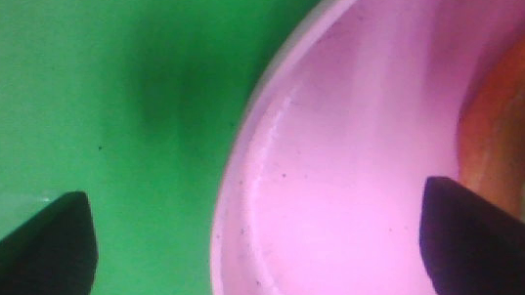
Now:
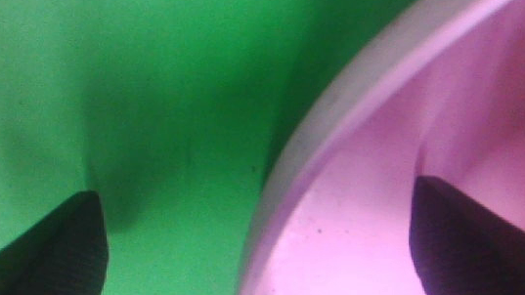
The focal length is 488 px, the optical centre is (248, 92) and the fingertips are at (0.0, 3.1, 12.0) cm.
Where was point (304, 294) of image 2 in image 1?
[274, 237]
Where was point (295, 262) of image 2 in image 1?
[266, 201]
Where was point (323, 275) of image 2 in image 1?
[289, 220]
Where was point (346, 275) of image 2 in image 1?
[308, 220]
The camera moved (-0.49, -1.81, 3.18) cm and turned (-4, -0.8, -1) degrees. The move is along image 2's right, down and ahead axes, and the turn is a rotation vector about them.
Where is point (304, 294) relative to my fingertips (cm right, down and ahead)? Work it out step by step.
Same point in image 1: (274, 237)
Lens distortion: small
With the camera's turn undone = (274, 237) rotated by (4, 0.8, 1) degrees = (278, 201)
Disparity in y = 201 - 294 = -93 px
Pixels from centre = 201 - 92 = 109 px
Depth = (focal length * move down - pixels from centre * move ahead) / disparity = (488 * (-1.81) - 109 * 3.18) / (-93) = (-883.28 - 346.62) / (-93) = -1229.9 / (-93) = 13.2 cm
Right of the camera = (x - centre x) * depth / focal length = (304 - 248) * 13.2 / 488 = 1.5 cm
Down from the camera = (y - centre y) * depth / focal length = (294 - 92) * 13.2 / 488 = 5.5 cm
From the fingertips = (right, down, depth) - fingertips = (1.5, 5.5, 13.2) - (0.0, 3.1, 12.0) = (1.5, 2.4, 1.2) cm
Would the fingertips close on that exact spot? no
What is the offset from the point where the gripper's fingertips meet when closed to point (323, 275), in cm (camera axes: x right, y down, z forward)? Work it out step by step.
Same point in image 1: (289, 220)
Lens distortion: small
With the camera's turn undone = (289, 220) rotated by (4, 0.8, 1) degrees = (293, 185)
Disparity in y = 185 - 275 = -90 px
Pixels from centre = 185 - 92 = 93 px
Depth = (focal length * move down - pixels from centre * move ahead) / disparity = (488 * (-1.81) - 93 * 3.18) / (-90) = (-883.28 - 295.74) / (-90) = -1179.02 / (-90) = 13.1 cm
Right of the camera = (x - centre x) * depth / focal length = (323 - 248) * 13.1 / 488 = 2.0 cm
Down from the camera = (y - centre y) * depth / focal length = (275 - 92) * 13.1 / 488 = 4.9 cm
From the fingertips = (right, down, depth) - fingertips = (2.0, 4.9, 13.1) - (0.0, 3.1, 12.0) = (2.0, 1.8, 1.1) cm
Would the fingertips close on that exact spot? no
